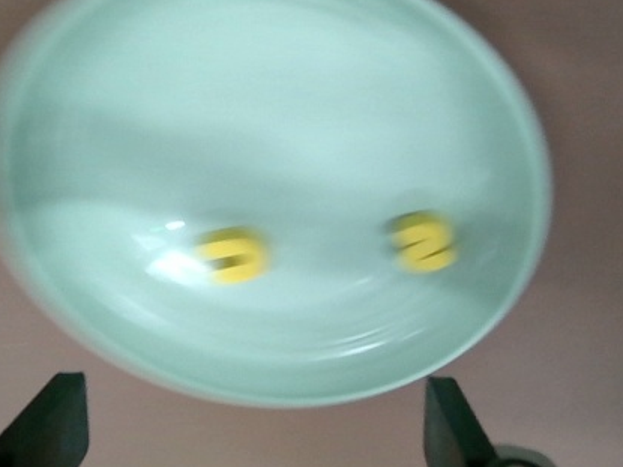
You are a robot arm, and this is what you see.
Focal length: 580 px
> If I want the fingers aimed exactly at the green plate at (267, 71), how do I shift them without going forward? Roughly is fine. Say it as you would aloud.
zero inches to the right, then four inches up
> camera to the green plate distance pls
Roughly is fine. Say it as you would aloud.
eight inches
